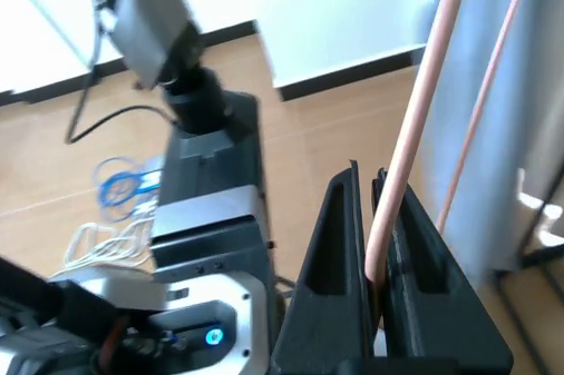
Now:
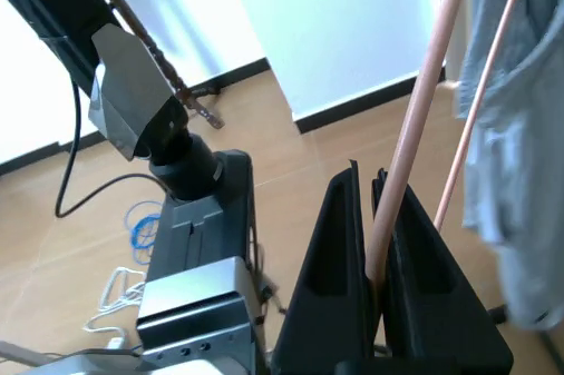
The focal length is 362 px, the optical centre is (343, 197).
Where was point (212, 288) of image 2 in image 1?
[227, 212]
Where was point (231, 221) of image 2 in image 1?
[243, 155]
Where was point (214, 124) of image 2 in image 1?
hidden
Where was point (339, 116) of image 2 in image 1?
[322, 87]
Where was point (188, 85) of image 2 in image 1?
hidden
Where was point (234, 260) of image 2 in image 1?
[249, 188]
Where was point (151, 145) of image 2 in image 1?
[178, 67]
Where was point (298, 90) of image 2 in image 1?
[285, 56]
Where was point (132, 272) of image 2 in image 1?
[101, 228]
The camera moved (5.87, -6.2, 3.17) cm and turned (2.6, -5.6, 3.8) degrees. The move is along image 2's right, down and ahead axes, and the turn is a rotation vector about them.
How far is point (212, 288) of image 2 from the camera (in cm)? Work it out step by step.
Same point in image 1: (227, 212)
Lens distortion: small
Without the rotation = (227, 212) rotated by (-2.6, 5.6, -3.8) degrees = (266, 234)
Shift in x = 266 - 212 = 54 px
Pixels from centre = 266 - 343 = -77 px
Depth = (focal length * move right - pixels from centre * move ahead) / shift = (362 * 5.87 - (-77) * 3.17) / 54 = (2124.94 - (-244.09)) / 54 = 2369.03 / 54 = 43.9 cm
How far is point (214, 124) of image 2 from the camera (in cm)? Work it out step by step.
Same point in image 1: hidden, so can't triangulate
Depth by eye ≈ 214.5 cm
